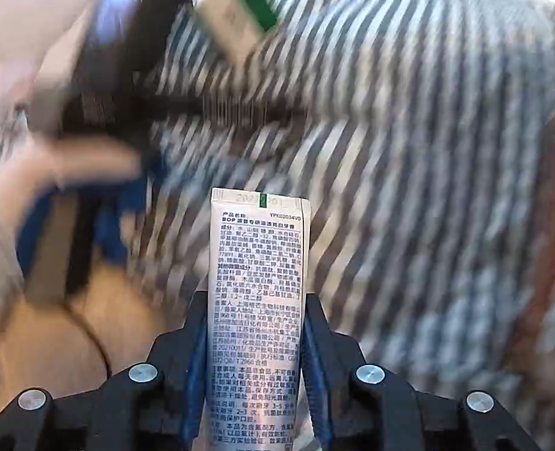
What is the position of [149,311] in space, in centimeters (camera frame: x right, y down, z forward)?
(-9.3, 6.4, 25.9)

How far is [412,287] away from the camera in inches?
8.87

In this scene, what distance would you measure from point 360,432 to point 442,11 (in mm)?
368

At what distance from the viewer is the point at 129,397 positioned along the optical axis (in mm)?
66

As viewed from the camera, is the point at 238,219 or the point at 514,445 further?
the point at 238,219

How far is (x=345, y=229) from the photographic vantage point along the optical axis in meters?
0.259

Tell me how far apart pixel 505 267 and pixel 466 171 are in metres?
0.075

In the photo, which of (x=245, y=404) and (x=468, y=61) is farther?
(x=468, y=61)

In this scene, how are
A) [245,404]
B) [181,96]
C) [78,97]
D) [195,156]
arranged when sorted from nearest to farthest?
[245,404] < [78,97] < [181,96] < [195,156]

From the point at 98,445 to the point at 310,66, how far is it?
32.9cm

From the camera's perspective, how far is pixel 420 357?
0.649 ft

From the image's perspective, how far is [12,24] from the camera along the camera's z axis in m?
0.598

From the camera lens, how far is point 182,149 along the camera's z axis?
1.100ft

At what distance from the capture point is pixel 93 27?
0.158 m

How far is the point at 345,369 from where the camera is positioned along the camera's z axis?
3.27 inches

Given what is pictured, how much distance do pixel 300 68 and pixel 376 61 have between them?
0.074 metres

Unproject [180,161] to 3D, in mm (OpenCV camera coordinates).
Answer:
(-86, -57, 320)

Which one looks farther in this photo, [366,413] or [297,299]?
[297,299]

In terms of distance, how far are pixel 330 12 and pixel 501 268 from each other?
304mm

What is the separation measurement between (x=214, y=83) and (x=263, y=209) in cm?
33.3

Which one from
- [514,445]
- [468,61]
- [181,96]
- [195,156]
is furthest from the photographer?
[195,156]

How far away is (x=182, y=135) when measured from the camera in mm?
352

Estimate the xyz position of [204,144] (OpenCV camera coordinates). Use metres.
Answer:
(-0.067, -0.075, 0.333)
